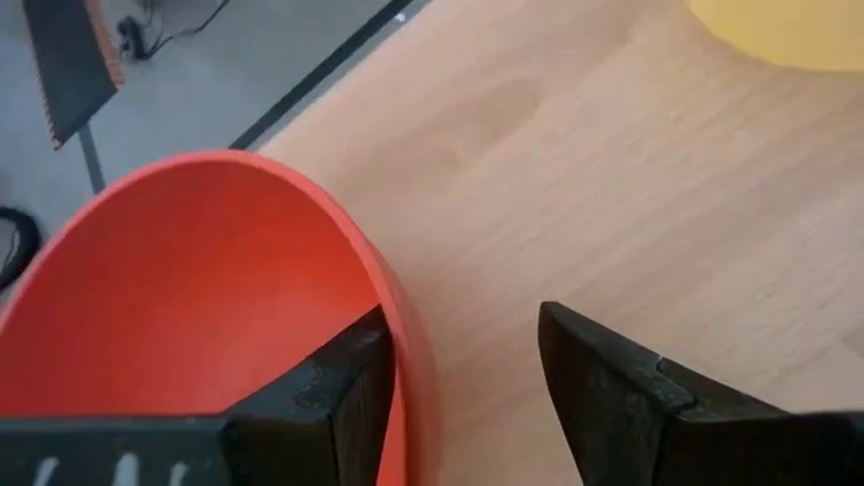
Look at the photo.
> Where is the red bowl @ (189,297) left-right relative to the gripper fingers, and how far?
Left 100 mm.
> Would the red bowl @ (189,297) remain out ahead of the end effector after it moves 20 mm forward?
Yep.
